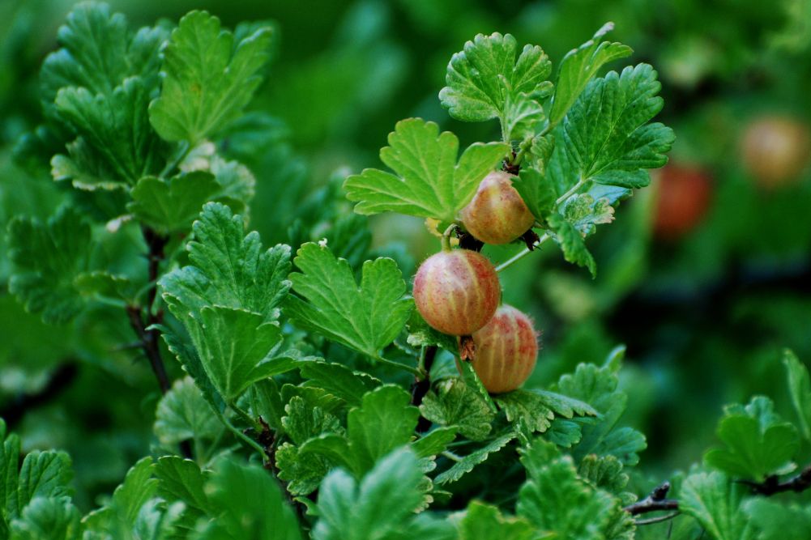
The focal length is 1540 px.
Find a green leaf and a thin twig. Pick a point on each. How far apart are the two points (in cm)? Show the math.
Green leaf: at (424, 173), depth ≈ 27.9 cm
Thin twig: at (792, 481), depth ≈ 30.3 cm
Difference across the image ≈ 9.2 cm
Depth difference = 30.3 − 27.9 = 2.4 cm
Distance = √(difference across the image² + depth difference²) = √(9.2² + 2.4²) = 9.5 cm
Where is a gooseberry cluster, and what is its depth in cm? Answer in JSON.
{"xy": [478, 290], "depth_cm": 28.6}
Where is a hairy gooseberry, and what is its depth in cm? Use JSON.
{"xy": [457, 291], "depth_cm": 28.3}
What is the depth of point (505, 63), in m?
0.282
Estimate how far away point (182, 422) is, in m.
0.333
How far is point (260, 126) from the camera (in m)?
0.381
